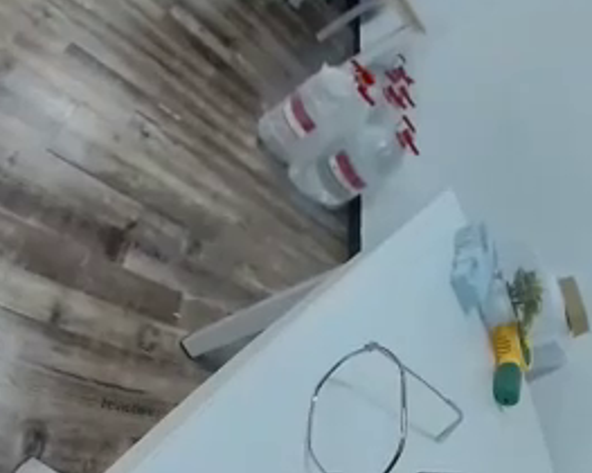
Camera distance of the spot at pixel x=514, y=293?
a: 0.7 feet b: 1.2 feet
b
how about the spot at pixel x=241, y=190, is it farther than 1.8 feet from the camera
a: No b: Yes
b
Which one is closer up, the spot at pixel x=453, y=10 or the spot at pixel x=95, y=291?
a: the spot at pixel x=453, y=10 b: the spot at pixel x=95, y=291
b
From where this photo was taken, how far away is the spot at pixel x=347, y=100?
a: 4.4 feet b: 38.2 feet c: 18.5 feet d: 9.0 feet
a
please estimate depth for the spot at pixel x=345, y=113
a: 1.3 feet b: 0.7 feet c: 4.5 feet d: 2.4 feet
c
The spot at pixel x=271, y=357 to the spot at pixel x=453, y=10, how far?
a: 10.1 feet b: 5.1 feet c: 7.1 feet d: 14.2 feet
a
